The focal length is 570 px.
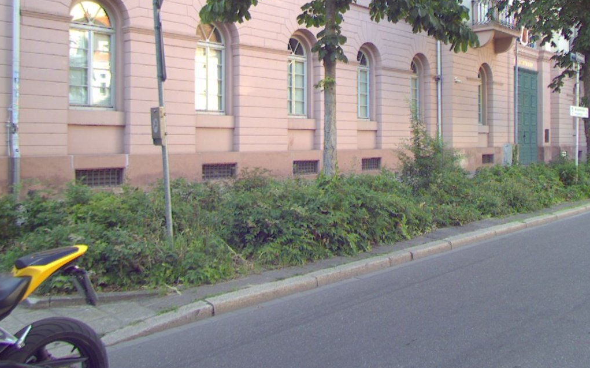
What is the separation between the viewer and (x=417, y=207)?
9.90 m

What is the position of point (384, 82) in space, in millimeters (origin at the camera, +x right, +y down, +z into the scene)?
(2967, -3223, 18708)

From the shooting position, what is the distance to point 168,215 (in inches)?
272

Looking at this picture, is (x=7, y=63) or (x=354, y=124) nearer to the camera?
(x=7, y=63)

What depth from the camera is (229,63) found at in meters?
14.4

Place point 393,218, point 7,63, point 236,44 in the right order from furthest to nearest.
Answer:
point 236,44 → point 7,63 → point 393,218

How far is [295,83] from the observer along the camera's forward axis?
1632 centimetres

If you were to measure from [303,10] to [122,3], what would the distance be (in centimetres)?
490

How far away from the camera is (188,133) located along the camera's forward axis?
13310 millimetres

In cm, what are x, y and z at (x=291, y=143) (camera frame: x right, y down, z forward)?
(-10, -110, 1611)

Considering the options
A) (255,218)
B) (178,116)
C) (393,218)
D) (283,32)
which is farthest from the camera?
(283,32)

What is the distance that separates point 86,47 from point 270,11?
5.10m

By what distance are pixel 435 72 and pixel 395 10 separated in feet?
43.5

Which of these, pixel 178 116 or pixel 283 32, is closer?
pixel 178 116

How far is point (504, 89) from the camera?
940 inches

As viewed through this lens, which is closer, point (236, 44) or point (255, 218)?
point (255, 218)

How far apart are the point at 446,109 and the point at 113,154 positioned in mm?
13354

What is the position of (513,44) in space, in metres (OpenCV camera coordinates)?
(8.91, -5.49, 22.96)

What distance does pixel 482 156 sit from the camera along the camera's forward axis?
881 inches

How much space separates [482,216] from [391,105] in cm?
924

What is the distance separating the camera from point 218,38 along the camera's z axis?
14.8 meters

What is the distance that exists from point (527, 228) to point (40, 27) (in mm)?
9591

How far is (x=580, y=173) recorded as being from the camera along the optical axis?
574 inches
